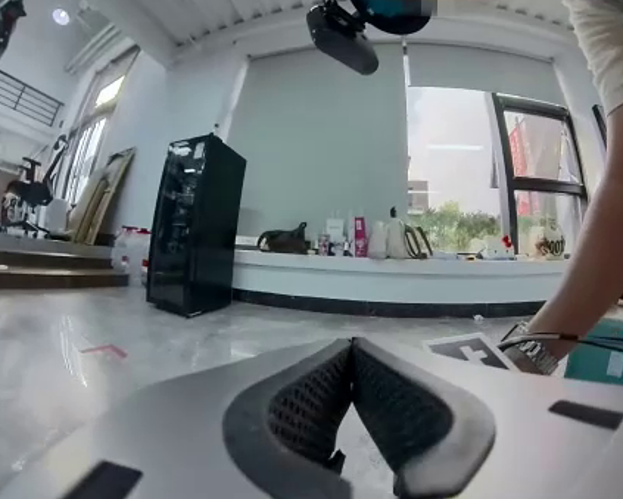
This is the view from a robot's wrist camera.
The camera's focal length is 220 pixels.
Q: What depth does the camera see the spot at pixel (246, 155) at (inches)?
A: 77.9 in
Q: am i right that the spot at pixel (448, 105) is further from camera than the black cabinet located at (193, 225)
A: yes
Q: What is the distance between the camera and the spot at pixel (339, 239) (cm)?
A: 164.0 cm
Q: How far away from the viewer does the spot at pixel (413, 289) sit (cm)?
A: 136.0 cm
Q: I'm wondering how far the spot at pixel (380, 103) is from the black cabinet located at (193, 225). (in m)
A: 1.763 m
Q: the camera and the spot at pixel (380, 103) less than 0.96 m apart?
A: no
